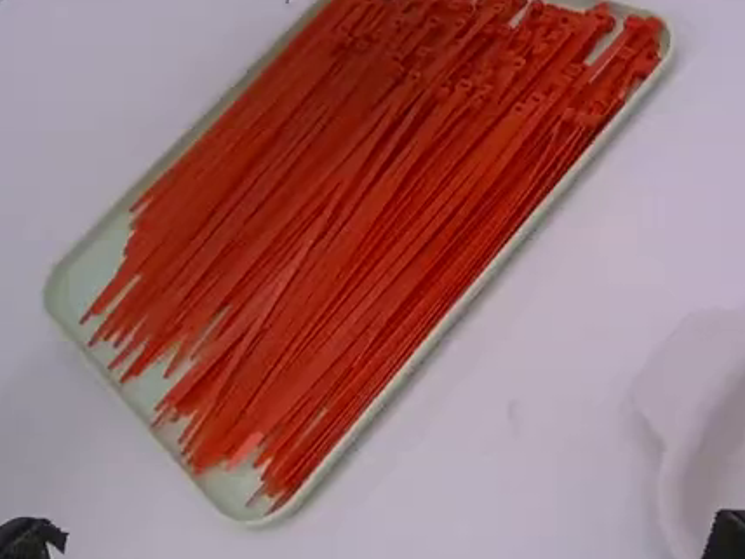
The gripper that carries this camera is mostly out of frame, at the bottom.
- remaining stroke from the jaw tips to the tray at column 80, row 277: 13.9 in
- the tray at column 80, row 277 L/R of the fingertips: Left
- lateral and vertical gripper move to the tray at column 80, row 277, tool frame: 8.1 in left, 4.5 in down
